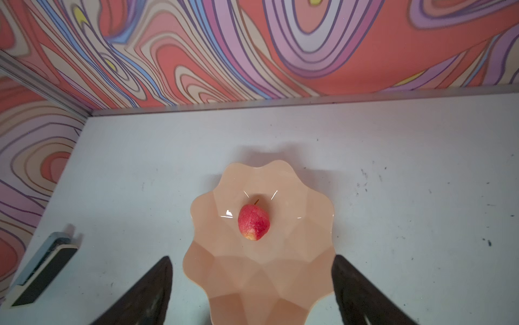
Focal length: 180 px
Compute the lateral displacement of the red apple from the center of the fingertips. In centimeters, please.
0.8 centimeters right
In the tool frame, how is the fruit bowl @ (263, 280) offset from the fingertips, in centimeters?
2.6 centimeters right; 22.1 centimeters down; 12.9 centimeters forward
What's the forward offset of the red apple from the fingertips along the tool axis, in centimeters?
17.4 centimeters
